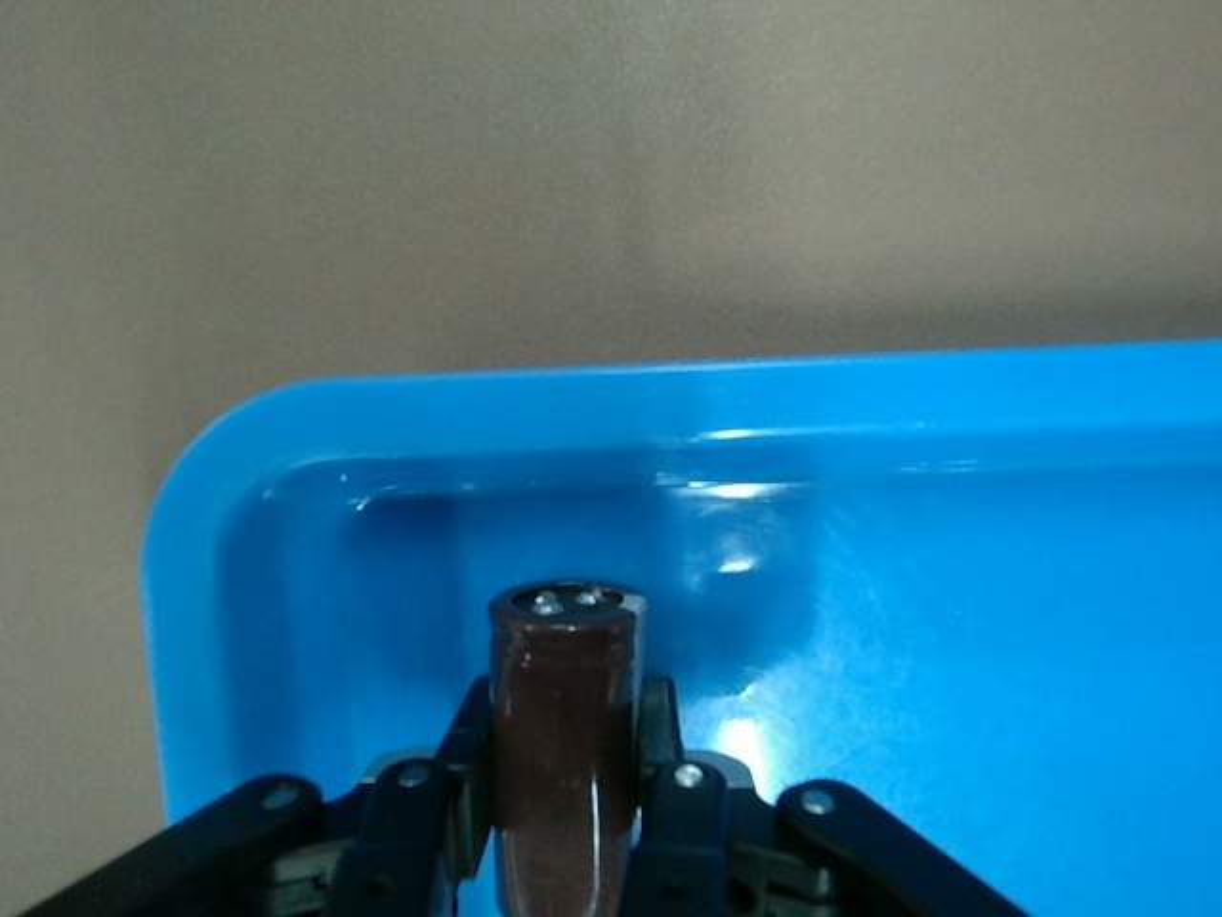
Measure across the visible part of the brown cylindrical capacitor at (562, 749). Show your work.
Real span ≈ 2.5 cm
Endpoints: (493, 749), (632, 749)
Span in the image = 632 − 493 = 139 px
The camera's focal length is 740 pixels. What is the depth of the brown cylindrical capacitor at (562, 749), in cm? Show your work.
Depth = focal length × real span ÷ span in the image = 740 × 2.5 ÷ 139 = 13.3 cm
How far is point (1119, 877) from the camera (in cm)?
16.2
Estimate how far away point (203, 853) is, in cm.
9.8
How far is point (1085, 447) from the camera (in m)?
0.146
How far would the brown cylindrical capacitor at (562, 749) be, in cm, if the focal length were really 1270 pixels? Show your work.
Depth = focal length × real span ÷ span in the image = 1270 × 2.5 ÷ 139 = 22.8 cm
